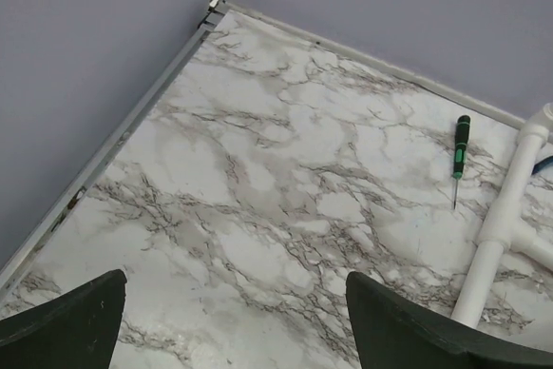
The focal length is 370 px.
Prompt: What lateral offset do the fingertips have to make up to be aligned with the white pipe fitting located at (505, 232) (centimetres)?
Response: right 29.8

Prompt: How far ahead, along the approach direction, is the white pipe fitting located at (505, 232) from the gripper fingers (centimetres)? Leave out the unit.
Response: 19.0

